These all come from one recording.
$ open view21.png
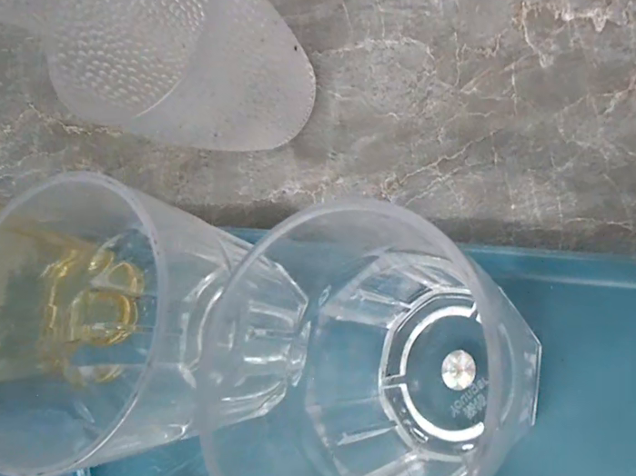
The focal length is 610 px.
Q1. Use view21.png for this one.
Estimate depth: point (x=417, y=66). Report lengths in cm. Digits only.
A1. 26

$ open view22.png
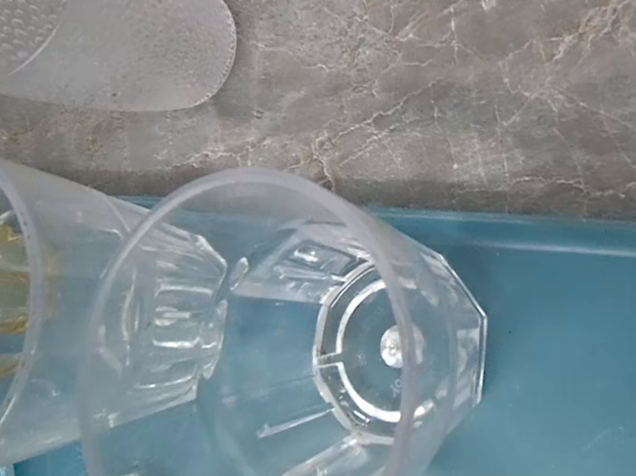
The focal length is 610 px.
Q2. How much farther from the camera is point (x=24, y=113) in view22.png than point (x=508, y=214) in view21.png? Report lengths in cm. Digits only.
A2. 9

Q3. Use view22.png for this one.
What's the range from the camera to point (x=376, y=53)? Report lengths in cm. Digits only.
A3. 23

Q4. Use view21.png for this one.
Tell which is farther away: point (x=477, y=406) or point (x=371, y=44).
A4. point (x=371, y=44)

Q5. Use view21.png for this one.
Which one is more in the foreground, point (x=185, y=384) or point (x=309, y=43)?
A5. point (x=185, y=384)

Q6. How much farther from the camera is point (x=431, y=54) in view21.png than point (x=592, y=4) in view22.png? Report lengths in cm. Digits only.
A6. 7

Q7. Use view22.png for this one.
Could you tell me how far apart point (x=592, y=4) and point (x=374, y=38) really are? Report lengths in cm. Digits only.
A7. 8

